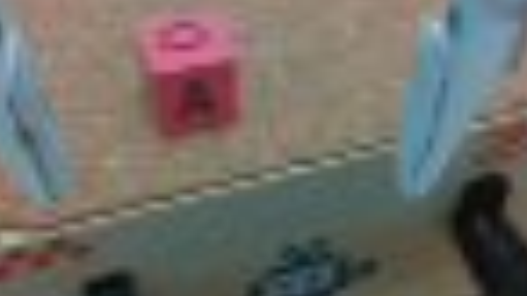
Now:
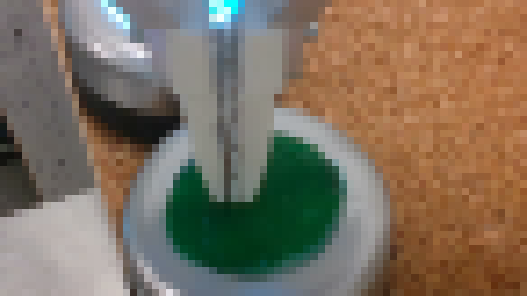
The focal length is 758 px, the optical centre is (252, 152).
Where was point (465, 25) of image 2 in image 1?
[100, 41]
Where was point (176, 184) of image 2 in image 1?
out of view
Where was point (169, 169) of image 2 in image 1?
out of view
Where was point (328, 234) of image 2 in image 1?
out of view
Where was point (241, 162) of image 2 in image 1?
out of view
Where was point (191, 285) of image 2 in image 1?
out of view
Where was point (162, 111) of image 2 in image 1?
out of view
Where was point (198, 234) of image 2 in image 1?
out of view
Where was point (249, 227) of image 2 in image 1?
out of view
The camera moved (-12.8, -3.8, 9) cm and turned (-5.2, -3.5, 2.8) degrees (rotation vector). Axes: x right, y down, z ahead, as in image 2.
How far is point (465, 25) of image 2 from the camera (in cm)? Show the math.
Same point in image 1: (100, 41)
Lens distortion: small
Corrected for the turn = (100, 41) rotated by (5.2, 3.5, -2.8) degrees = (139, -22)
Parallax in x = 139 - 465 = -326 px
Pixels from centre = 139 - 252 = -113 px
Depth = (focal length × move right - pixels from centre × move ahead) / parallax = (758 × (-12.8) - (-113) × 9) / (-326) = (-9702.4 - (-1017)) / (-326) = -8685.4 / (-326) = 26.6 cm
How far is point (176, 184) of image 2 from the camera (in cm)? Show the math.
Same point in image 1: out of view, so can't triangulate
Depth ≈ 18.3 cm
